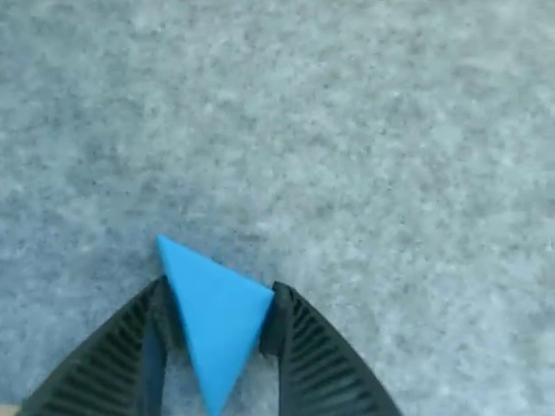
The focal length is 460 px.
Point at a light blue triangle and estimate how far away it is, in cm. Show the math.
Position in the image: (214, 319)
Opposite edges: (184, 328), (272, 301)
Apparent size = sqrt((272 - 184)^2 + (328 - 301)^2) = 92 px
Actual size: about 2.2 cm
Depth = focal length * actual size / apparent size = 460 * 2.2 / 92 = 11.0 cm
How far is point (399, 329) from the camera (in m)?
0.122
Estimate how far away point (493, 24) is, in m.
0.140
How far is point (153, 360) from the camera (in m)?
0.098
